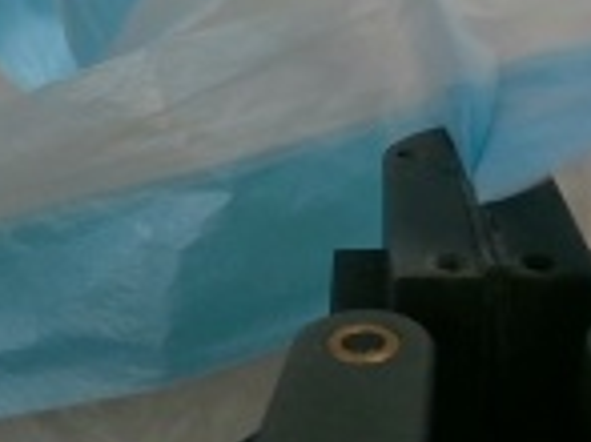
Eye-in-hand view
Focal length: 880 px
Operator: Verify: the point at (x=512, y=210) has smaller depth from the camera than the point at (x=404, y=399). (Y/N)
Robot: N
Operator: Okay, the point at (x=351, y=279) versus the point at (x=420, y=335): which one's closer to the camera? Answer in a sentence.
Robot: The point at (x=420, y=335) is closer.
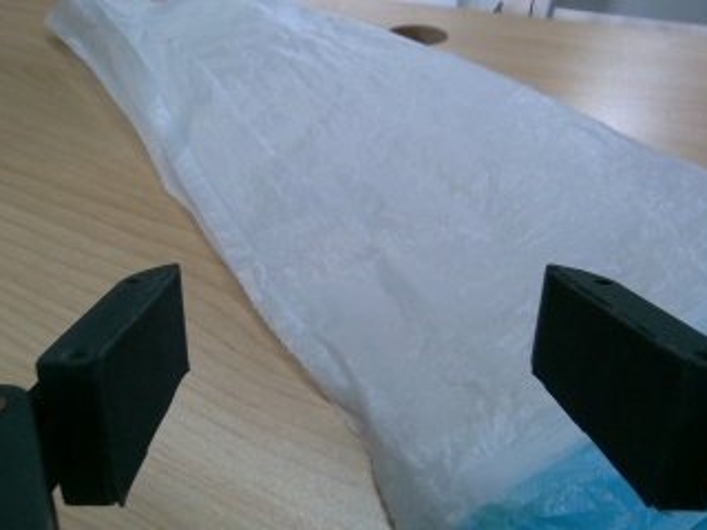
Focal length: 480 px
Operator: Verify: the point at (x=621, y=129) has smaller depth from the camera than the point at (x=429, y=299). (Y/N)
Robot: N
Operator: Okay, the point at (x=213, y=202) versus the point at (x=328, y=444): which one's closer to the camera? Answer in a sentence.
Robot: The point at (x=328, y=444) is closer.
